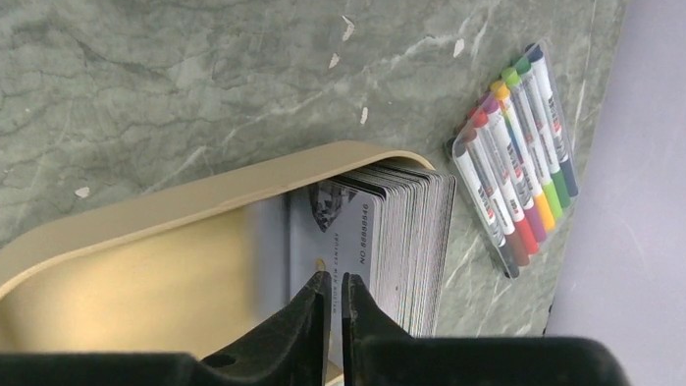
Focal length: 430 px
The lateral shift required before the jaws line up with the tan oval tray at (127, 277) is 84 mm left.
